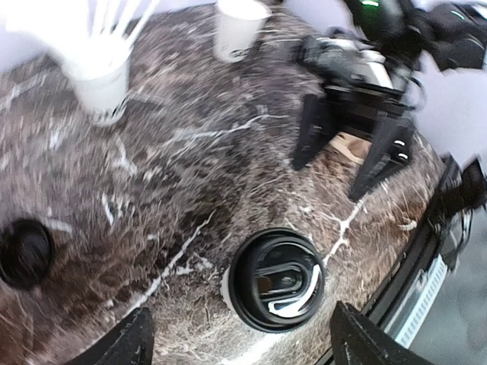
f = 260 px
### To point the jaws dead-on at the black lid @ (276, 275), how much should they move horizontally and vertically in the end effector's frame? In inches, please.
Right by 1.1 inches, then down by 2.1 inches

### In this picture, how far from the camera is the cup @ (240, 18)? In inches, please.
About 14.7 inches

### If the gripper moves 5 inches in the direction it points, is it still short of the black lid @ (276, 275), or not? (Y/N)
N

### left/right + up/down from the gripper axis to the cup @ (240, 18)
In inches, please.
Right by 0.1 inches, then up by 7.3 inches

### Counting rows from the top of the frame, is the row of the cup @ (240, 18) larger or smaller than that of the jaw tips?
Smaller

